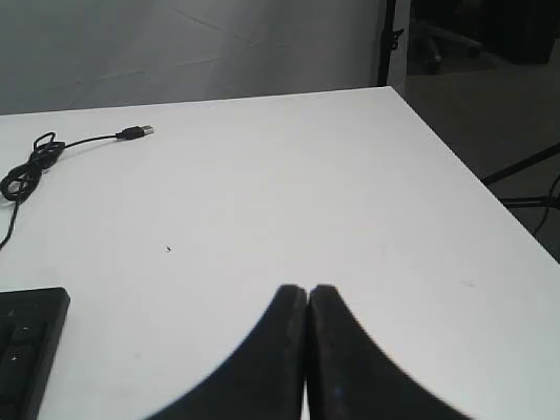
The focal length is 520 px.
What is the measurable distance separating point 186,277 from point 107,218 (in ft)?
0.359

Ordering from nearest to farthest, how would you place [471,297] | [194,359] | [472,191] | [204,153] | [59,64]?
[194,359]
[471,297]
[472,191]
[204,153]
[59,64]

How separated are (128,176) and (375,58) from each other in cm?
76.8

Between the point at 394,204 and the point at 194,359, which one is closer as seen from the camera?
the point at 194,359

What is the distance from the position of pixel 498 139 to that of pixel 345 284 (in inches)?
79.23

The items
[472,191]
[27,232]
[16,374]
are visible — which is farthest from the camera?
[472,191]

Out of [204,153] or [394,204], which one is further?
[204,153]

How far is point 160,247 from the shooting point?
1.374 ft

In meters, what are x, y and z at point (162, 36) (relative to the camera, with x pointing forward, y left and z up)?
(1.006, 0.225, 0.334)

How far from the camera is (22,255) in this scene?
0.414 metres

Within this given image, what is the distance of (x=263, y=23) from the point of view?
103.0cm

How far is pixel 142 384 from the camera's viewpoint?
12.33 inches

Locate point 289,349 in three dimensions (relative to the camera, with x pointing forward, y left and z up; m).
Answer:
(0.086, -0.002, -0.023)

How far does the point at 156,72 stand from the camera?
1041 millimetres

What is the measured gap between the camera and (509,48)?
296.6 centimetres

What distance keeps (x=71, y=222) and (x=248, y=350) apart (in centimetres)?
40.2

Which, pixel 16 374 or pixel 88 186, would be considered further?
pixel 88 186

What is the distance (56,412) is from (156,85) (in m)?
0.846

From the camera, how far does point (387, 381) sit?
0.074 m

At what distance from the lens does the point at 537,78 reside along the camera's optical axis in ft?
8.957

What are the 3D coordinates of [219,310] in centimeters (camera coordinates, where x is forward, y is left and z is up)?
(36.0, 4.2, -6.9)

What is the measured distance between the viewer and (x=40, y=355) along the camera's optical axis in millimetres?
311

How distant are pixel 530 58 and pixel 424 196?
9.525 feet
